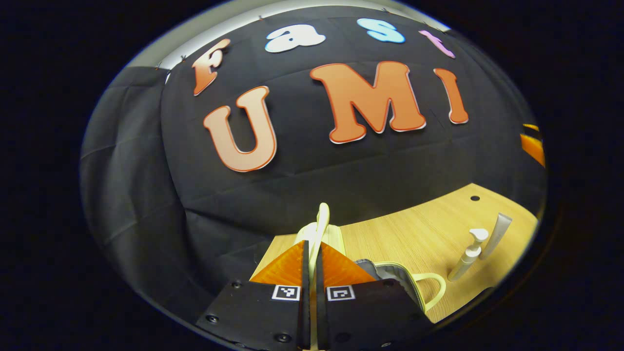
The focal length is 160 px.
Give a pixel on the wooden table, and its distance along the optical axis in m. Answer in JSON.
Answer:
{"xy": [415, 229], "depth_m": 0.502}

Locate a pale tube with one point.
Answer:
[498,232]

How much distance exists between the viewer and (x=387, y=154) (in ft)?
1.802

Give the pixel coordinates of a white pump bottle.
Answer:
(470, 253)

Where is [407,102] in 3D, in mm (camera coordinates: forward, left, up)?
(449, -374, 339)

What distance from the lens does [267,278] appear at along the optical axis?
7.5 centimetres

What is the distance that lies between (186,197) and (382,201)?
1.002m

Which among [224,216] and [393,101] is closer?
[393,101]

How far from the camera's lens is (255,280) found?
0.071 metres

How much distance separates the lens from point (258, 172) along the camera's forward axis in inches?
23.90

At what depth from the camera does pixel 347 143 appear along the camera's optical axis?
0.540 metres

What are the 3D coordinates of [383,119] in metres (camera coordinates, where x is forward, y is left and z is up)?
(0.491, -0.265, 0.247)

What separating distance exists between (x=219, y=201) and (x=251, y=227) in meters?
0.227

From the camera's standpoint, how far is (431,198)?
62.5 cm

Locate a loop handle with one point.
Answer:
[435,287]

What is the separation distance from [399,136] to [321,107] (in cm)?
32.3

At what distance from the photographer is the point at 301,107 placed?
49.7cm

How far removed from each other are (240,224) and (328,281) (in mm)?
774

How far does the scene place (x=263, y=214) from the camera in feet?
2.267

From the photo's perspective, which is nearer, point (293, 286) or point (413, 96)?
point (293, 286)

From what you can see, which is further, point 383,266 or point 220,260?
point 220,260
